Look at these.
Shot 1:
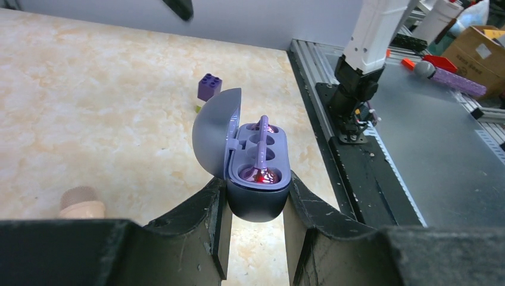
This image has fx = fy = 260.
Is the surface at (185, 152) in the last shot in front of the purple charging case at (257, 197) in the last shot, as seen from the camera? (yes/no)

no

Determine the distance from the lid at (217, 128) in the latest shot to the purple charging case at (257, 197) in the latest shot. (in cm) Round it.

approx. 4 cm

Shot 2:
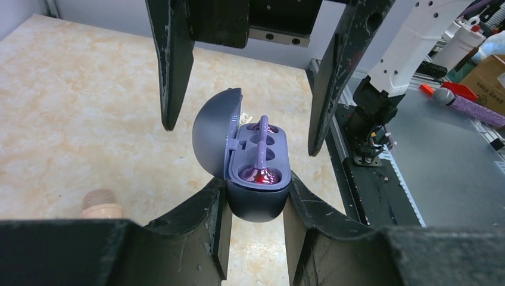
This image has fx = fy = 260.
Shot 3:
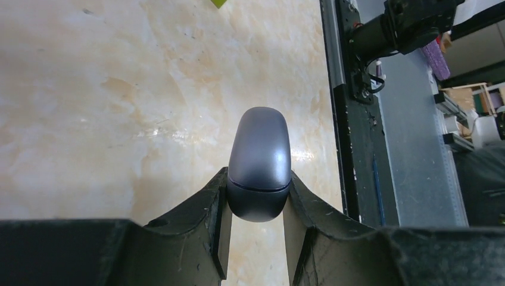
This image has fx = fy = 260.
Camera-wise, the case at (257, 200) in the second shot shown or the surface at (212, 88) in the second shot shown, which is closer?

the case at (257, 200) in the second shot shown

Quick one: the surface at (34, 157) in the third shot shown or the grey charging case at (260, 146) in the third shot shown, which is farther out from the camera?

the surface at (34, 157) in the third shot shown

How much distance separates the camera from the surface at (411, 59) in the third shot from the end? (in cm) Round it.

approx. 90 cm

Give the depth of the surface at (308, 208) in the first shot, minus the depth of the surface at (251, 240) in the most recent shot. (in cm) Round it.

-14 cm

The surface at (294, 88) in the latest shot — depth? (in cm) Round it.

approx. 32 cm

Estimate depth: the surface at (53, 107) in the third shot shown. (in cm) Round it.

approx. 16 cm

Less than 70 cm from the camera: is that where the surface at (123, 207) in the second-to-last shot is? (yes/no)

yes

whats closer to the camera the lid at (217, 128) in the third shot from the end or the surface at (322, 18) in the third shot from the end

the lid at (217, 128) in the third shot from the end

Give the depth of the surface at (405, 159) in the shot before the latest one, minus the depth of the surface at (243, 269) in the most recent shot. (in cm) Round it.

39 cm

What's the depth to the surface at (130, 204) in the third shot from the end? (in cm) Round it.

approx. 37 cm

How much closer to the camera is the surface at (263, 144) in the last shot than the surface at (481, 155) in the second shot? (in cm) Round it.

58 cm

